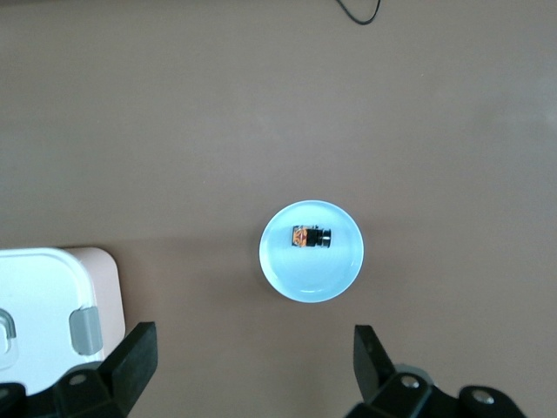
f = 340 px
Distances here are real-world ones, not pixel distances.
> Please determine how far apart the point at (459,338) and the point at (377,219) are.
281 mm
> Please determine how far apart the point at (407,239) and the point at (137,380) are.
566 mm
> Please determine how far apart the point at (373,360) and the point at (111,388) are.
90 mm
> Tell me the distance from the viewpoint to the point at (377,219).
612 mm
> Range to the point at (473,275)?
624 mm
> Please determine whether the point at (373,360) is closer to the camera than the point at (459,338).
Yes
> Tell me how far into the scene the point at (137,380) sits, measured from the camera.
129 mm
